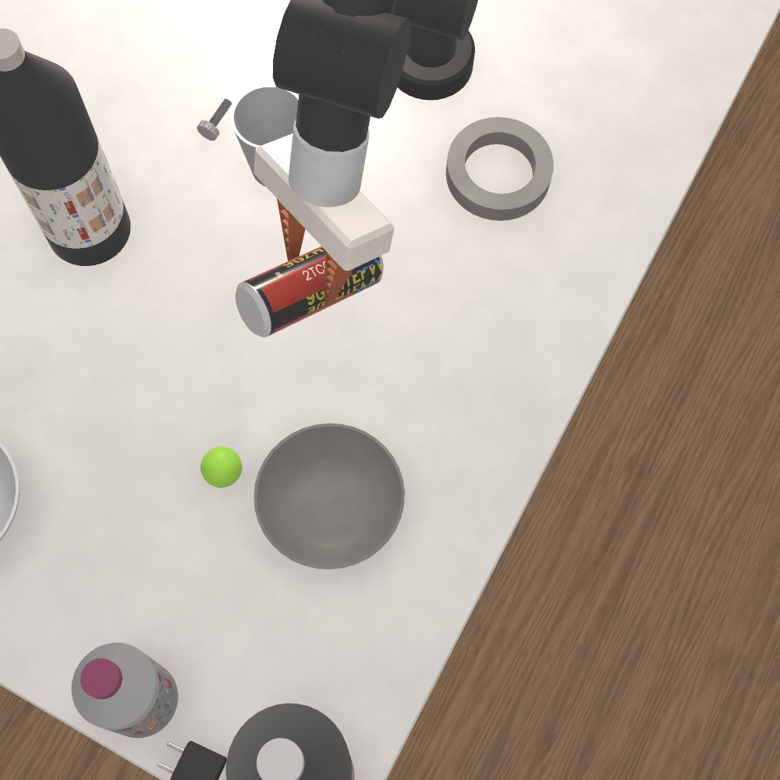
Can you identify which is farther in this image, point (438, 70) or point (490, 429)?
point (438, 70)

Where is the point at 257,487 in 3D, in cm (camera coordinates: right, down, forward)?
(-12.5, 9.3, 108.6)

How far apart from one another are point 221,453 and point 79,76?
49.1cm

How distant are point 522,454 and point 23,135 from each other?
1.804ft

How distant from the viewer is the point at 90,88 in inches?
50.42

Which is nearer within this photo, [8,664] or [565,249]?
[8,664]

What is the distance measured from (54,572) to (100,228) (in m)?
0.340

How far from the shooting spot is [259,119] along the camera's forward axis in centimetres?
121.0

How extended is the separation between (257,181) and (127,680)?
0.565 metres

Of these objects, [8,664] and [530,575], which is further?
[530,575]

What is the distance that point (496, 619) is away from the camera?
1.754 m

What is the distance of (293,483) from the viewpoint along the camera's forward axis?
3.673 feet

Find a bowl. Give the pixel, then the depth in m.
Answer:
(329, 496), 1.117 m

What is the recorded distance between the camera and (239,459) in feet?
3.630

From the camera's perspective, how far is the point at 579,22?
1323 millimetres

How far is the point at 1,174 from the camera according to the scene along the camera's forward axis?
1241 millimetres

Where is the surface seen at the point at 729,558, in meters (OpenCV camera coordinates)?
(0.530, 0.263, 1.792)

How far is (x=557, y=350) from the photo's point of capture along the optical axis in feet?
3.868
